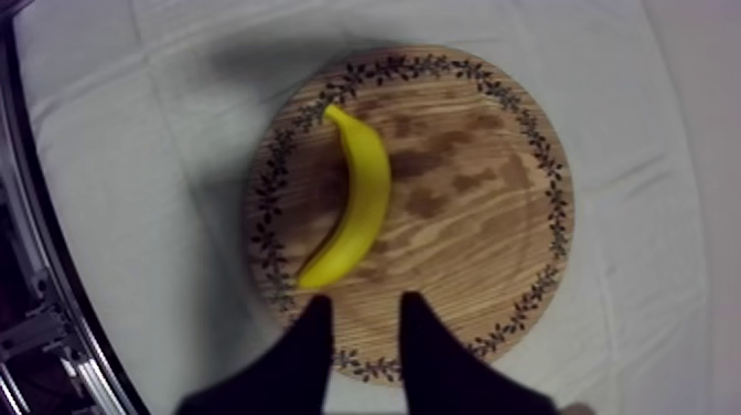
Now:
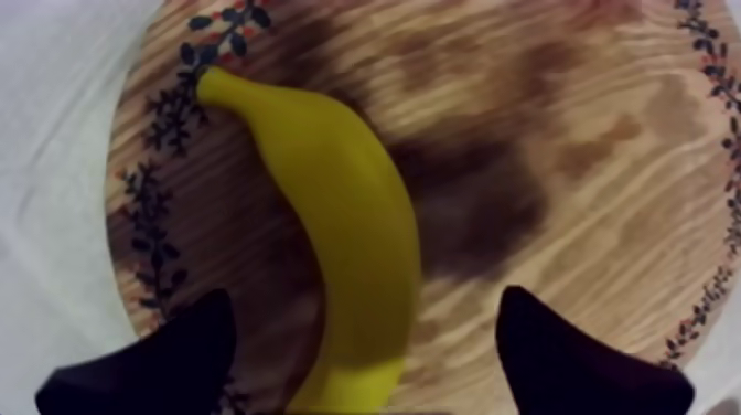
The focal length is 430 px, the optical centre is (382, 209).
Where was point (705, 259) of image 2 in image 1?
[536, 256]
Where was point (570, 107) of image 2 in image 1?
[462, 159]
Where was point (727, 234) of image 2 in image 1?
[551, 245]
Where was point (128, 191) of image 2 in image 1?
[276, 138]
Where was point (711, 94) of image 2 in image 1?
[538, 167]
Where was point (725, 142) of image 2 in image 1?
[547, 192]
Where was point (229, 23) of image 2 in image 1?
[341, 90]
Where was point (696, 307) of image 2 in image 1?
[533, 286]
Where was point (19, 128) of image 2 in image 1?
[224, 94]
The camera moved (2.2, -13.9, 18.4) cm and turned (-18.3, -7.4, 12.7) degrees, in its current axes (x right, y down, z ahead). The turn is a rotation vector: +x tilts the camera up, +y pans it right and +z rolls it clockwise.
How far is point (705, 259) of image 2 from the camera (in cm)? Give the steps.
Match in image 1: (536, 256)
Lens distortion: too large to triangulate
Estimated depth: about 17.4 cm
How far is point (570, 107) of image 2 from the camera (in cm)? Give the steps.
Match in image 1: (462, 159)
Lens distortion: too large to triangulate
Estimated depth: about 14.5 cm
